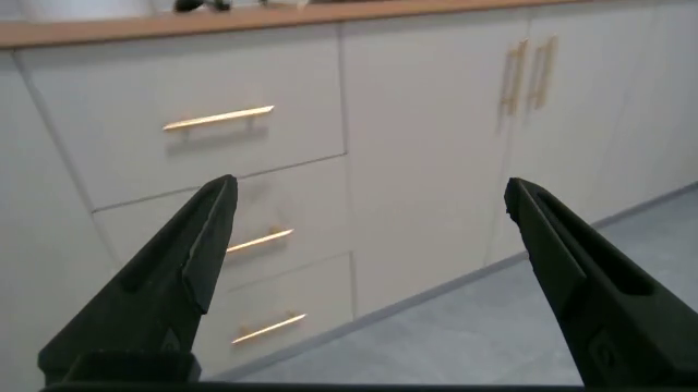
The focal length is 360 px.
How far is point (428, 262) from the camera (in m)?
0.92
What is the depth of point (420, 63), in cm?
61.2
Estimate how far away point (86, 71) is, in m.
0.42
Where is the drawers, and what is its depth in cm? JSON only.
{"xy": [218, 152], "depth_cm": 53.5}
